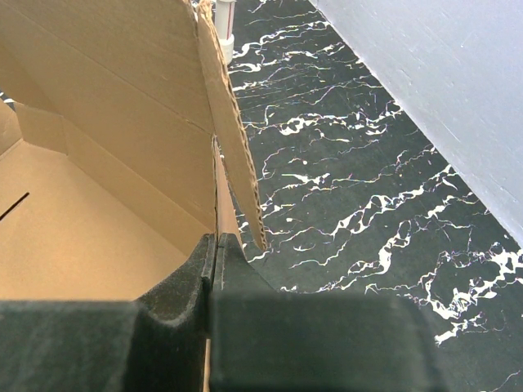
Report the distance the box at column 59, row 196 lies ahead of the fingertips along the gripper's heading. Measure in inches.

~7.6 inches

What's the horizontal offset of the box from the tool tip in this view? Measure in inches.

left by 7.9 inches

